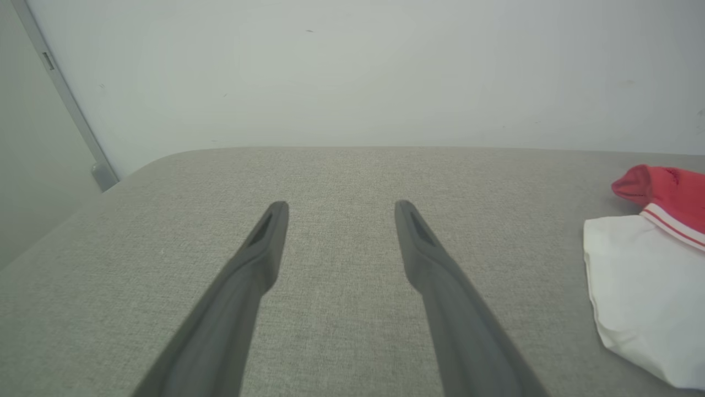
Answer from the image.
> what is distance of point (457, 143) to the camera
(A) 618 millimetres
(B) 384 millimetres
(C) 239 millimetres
A
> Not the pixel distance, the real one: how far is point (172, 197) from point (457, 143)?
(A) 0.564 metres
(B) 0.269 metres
A
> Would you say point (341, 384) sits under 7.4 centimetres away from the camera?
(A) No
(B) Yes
A
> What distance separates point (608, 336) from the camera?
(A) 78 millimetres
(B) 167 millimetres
B
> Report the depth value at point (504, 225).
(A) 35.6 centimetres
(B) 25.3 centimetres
B
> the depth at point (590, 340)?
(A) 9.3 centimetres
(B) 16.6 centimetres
B
